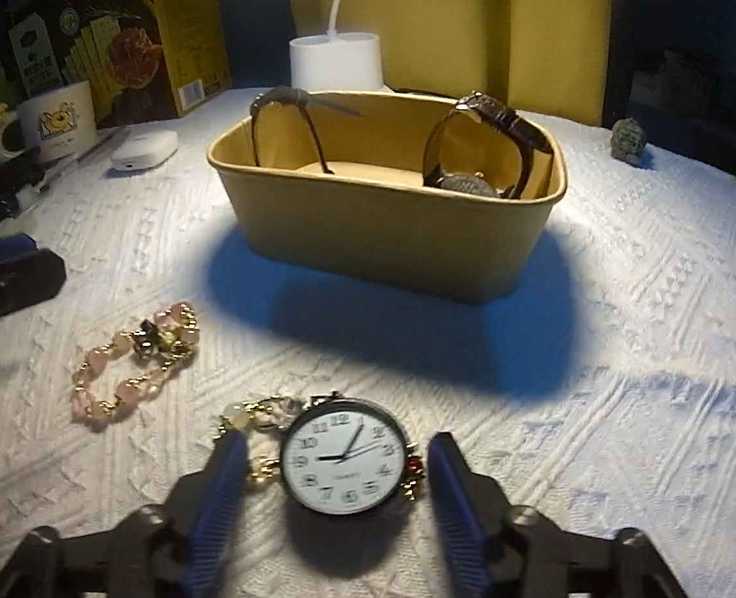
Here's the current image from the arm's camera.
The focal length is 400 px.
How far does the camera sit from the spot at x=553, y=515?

104 millimeters.

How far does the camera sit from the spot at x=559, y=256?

193 millimeters.

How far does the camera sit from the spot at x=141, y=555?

54 millimeters.

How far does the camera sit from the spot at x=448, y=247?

149 millimeters.

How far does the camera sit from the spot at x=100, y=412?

127 millimeters.

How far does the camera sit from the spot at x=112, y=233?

224 millimeters.

